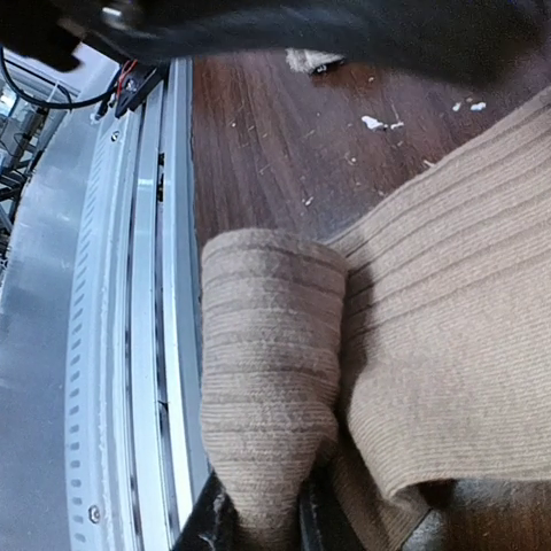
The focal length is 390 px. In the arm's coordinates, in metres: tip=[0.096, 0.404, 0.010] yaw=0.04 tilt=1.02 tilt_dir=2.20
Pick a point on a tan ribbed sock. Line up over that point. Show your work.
Tan ribbed sock: at (482, 321)
Where the gripper would land: (287, 479)
Gap right in the picture ≈ 0.056 m
Gap up in the picture ≈ 0.034 m
Picture right, in the arm's axes = (cos(yaw), sin(yaw)) = (cos(0.04), sin(0.04)) = (0.999, 0.040)
Picture up, in the arm's axes = (-sin(yaw), cos(yaw)) = (-0.040, 0.999)
Move = gap right × picture right + gap up × picture up = 0.056 × (0.999, 0.040) + 0.034 × (-0.040, 0.999) = (0.055, 0.036) m
Target = tip + move = (0.096, 0.404) + (0.055, 0.036) = (0.151, 0.440) m
Distance to move = √(0.055² + 0.036²) = 0.066 m
Lined up to begin with (within 0.02 m)? 0.066 ≥ 0.02, so no
